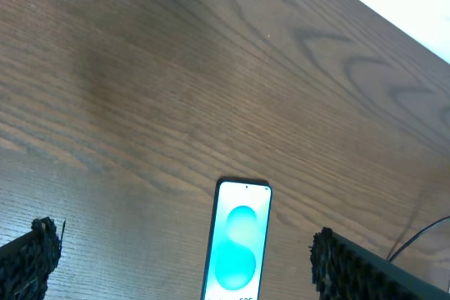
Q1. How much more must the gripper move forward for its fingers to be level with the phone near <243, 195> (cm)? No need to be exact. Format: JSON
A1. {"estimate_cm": 20}

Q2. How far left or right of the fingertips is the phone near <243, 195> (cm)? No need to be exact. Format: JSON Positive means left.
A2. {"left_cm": -7}

